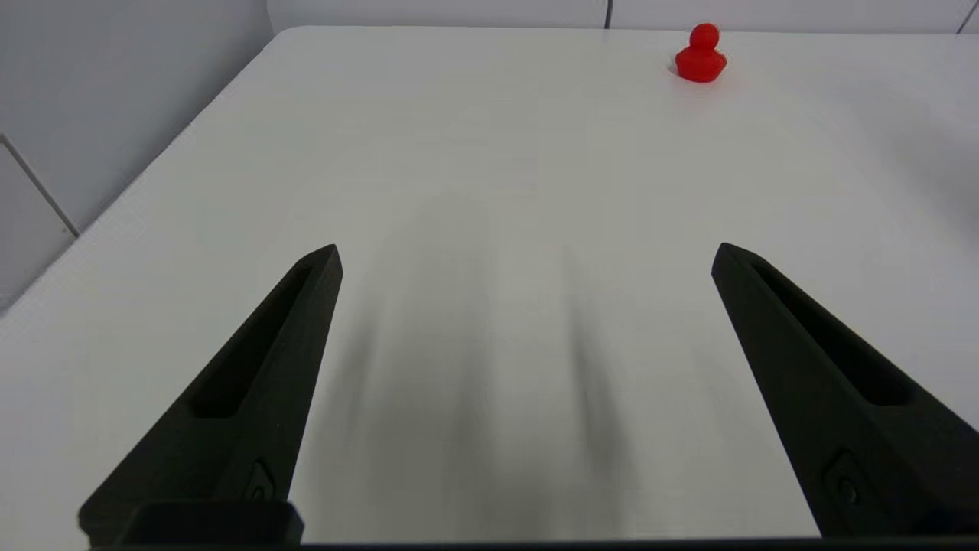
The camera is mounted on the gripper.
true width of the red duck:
3.9 cm
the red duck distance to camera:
45.4 cm
